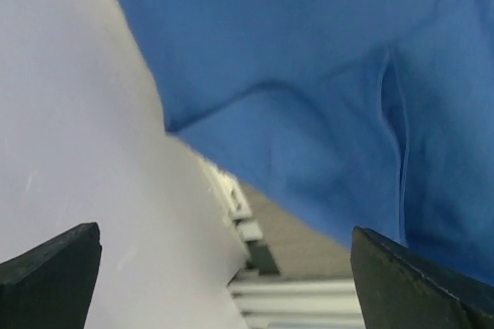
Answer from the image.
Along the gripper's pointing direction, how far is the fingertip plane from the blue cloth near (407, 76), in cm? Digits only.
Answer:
17.5
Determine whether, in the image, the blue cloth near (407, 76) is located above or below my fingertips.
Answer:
Above.
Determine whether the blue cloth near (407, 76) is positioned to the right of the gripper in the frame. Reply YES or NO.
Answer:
YES.
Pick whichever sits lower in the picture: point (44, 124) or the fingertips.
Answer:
The fingertips.
